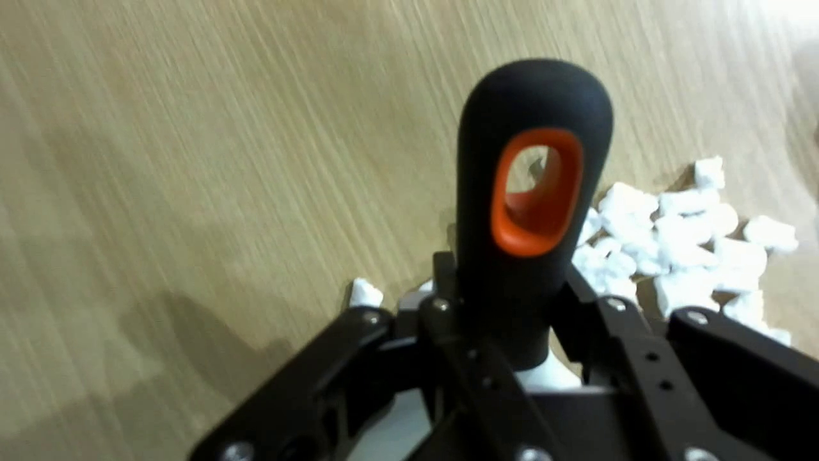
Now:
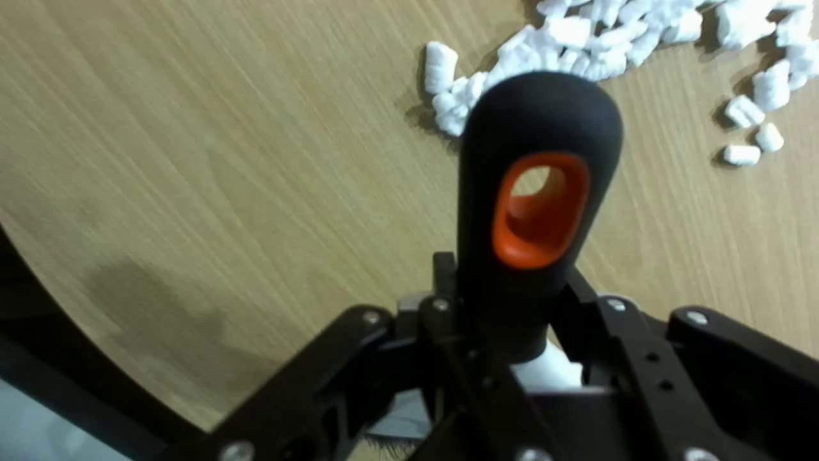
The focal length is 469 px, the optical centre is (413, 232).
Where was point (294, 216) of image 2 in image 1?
[173, 432]
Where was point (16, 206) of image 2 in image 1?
out of view
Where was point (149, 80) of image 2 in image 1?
[64, 272]
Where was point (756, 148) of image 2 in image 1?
hidden
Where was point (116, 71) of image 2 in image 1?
[36, 260]
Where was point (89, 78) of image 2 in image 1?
[8, 263]
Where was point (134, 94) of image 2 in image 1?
[46, 283]
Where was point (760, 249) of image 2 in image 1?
out of view
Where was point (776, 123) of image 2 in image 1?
hidden
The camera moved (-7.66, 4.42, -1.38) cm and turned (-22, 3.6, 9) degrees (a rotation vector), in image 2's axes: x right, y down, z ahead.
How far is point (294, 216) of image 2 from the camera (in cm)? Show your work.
In image 1: (173, 432)
Lens distortion: small
Without the rotation = (173, 432) rotated by (22, -3.6, -9) degrees = (178, 279)
Parallax in x = 178 - 294 = -116 px
Pixels from centre = 178 - 413 = -235 px
Depth = (focal length * move right - pixels from centre * move ahead) / parallax = (469 * (-7.66) - (-235) * (-1.38)) / (-116) = (-3592.54 - 324.3) / (-116) = -3916.84 / (-116) = 33.8 cm
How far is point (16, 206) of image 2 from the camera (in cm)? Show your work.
In image 1: out of view, so can't triangulate
Depth ≈ 31.5 cm
